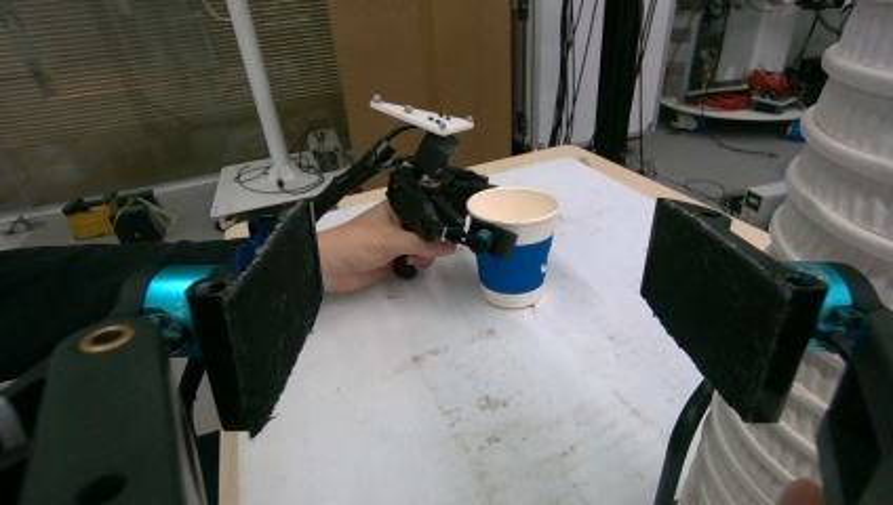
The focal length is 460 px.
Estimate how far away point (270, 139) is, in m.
1.999
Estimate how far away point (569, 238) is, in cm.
51.9
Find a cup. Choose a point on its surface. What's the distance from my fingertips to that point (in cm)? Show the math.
Where the fingertips would meet: pixel (482, 287), depth: about 11.2 cm
Cup: pixel (519, 209), depth: about 41.5 cm
Ahead = object depth - fingertip depth = 41.5 - 11.2 = 30.3 cm
Right of the fingertips: about 5.8 cm
Down from the fingertips: about -4.8 cm
Total distance = sqrt(ahead^2 + right^2 + down^2) = sqrt(30.3^2 + 5.8^2 + (-4.8)^2) = 31.2 cm
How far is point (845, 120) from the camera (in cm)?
9.6
